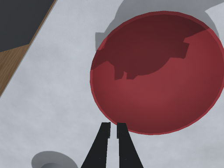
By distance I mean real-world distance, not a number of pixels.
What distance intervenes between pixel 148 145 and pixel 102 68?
15.7 centimetres

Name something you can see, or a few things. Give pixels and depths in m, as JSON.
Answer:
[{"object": "bowl", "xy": [158, 72], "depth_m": 0.193}]

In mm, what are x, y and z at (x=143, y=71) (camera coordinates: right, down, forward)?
(41, -17, 193)

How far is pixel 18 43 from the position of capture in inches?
38.56

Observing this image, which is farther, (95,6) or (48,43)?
(48,43)

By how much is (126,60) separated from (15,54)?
1.26 metres

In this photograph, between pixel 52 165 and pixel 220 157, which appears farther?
pixel 52 165

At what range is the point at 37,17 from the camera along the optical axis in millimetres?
951

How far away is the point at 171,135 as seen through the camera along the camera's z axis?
23.8cm

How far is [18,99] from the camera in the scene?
23.2cm

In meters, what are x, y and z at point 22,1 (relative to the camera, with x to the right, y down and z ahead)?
(-0.432, -0.400, 0.721)

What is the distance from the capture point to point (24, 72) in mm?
212

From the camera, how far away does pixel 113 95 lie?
20.1cm

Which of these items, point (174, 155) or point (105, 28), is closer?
point (105, 28)

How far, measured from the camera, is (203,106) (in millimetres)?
181

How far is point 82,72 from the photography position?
0.20 metres

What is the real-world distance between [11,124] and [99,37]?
0.699ft

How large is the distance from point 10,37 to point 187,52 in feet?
3.19
